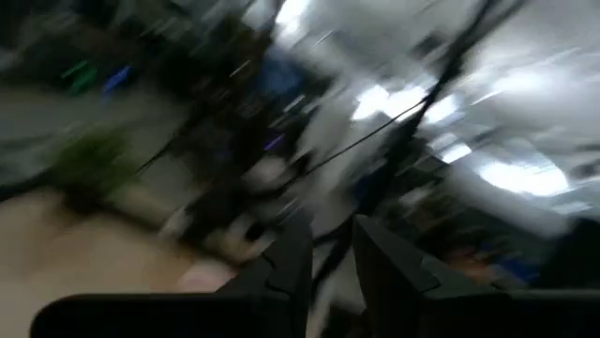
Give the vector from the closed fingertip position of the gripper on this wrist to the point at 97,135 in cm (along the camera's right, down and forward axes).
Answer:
(-41.2, -9.2, 48.2)

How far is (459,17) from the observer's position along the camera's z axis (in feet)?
9.795

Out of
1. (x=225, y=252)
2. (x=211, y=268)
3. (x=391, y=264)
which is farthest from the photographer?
(x=225, y=252)

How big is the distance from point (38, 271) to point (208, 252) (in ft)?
1.152

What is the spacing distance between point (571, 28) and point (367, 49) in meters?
1.740

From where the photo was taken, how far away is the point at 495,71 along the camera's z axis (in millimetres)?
3157

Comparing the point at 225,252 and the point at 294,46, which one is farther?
the point at 294,46

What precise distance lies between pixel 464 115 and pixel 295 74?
1904mm

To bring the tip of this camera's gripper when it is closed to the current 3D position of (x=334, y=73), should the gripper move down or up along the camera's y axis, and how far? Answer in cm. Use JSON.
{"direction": "up", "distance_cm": 111.2}

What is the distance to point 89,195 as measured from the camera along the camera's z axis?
0.665 metres

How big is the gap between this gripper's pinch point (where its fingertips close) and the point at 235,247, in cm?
78.4

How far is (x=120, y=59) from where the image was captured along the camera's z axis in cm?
340.2

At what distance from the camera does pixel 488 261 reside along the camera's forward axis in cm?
320.5

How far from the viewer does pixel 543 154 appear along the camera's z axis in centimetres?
323.9

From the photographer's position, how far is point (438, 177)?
3.379 m

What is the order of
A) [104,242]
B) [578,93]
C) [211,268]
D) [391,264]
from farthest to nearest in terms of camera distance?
[578,93]
[211,268]
[104,242]
[391,264]

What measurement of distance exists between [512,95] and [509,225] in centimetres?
139.6

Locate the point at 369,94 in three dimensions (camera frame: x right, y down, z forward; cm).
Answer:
(73.9, -86.0, 332.8)

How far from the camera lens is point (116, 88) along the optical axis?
3.437 m

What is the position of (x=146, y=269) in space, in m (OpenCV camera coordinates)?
(-0.310, 0.193, 0.600)

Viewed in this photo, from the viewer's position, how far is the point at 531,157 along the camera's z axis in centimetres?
327.2

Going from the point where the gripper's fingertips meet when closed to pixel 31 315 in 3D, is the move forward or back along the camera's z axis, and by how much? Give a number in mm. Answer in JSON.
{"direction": "forward", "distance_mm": 299}

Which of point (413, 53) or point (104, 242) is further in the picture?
point (413, 53)

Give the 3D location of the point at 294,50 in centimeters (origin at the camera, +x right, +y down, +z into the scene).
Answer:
(-8.5, -135.9, 336.1)

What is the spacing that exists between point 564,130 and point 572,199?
2.507 feet

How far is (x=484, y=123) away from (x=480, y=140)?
18.5cm

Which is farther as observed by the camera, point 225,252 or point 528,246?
point 528,246
